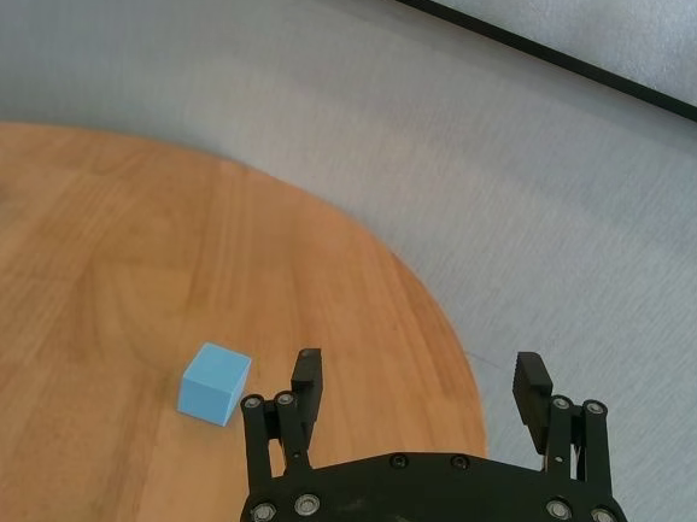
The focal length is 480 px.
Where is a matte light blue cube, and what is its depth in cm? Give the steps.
Location: (215, 375)
Opposite edges: (201, 417), (224, 349)
Apparent size = sqrt((224 - 201)^2 + (417 - 349)^2) = 72 px
Physical size ≈ 4.1 cm
Depth = focal length * physical size / apparent size = 480 * 4.1 / 72 = 27.3 cm
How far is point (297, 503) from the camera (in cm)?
9.7
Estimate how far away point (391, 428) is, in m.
0.32
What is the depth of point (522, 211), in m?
0.52
